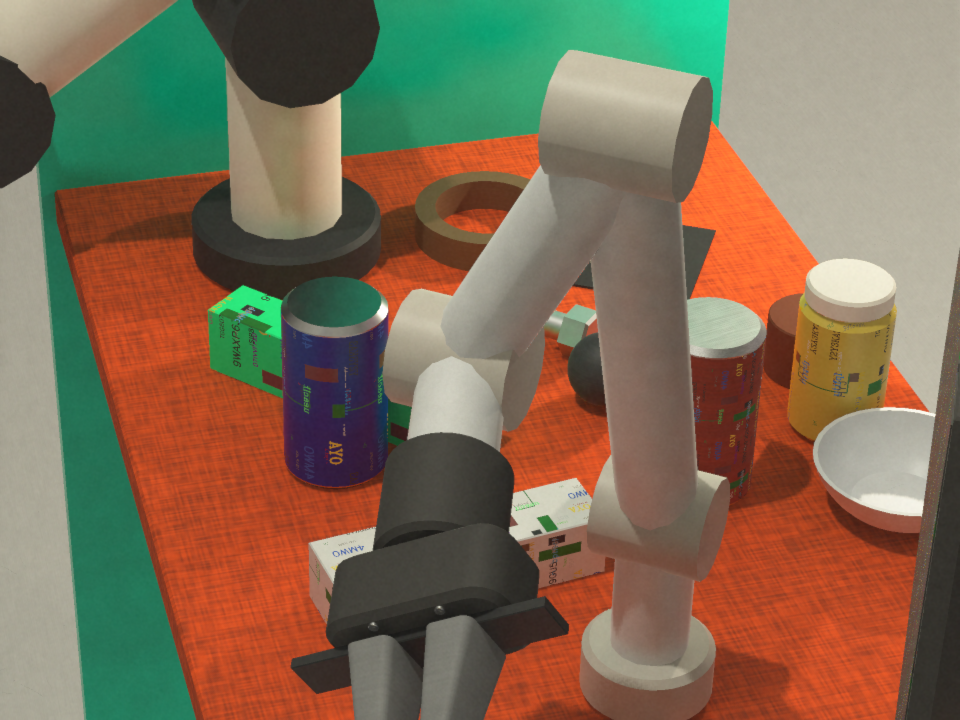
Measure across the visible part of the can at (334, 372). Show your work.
Actual span ~ 13.3 cm
Opposite edges: (334, 277), (334, 488)
Apparent span = 488 - 277 = 211 px
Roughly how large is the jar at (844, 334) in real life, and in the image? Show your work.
Actual span ~ 10.3 cm
Opposite edges: (835, 419), (853, 259)
Apparent span = sqrt((853 - 835)**2 + (419 - 259)**2) = 161 px
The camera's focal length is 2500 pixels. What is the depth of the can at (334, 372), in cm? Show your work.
Distance = focal length * actual span / apparent span = 2500 * 13.3 / 211 = 157.6 cm
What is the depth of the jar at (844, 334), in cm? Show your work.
Distance = focal length * actual span / apparent span = 2500 * 10.3 / 161 = 159.9 cm
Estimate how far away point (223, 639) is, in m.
1.453
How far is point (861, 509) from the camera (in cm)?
152.2
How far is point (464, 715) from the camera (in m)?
1.074
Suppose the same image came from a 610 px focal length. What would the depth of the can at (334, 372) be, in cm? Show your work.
Distance = focal length * actual span / apparent span = 610 * 13.3 / 211 = 38.5 cm
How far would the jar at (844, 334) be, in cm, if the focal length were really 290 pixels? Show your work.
Distance = focal length * actual span / apparent span = 290 * 10.3 / 161 = 18.6 cm
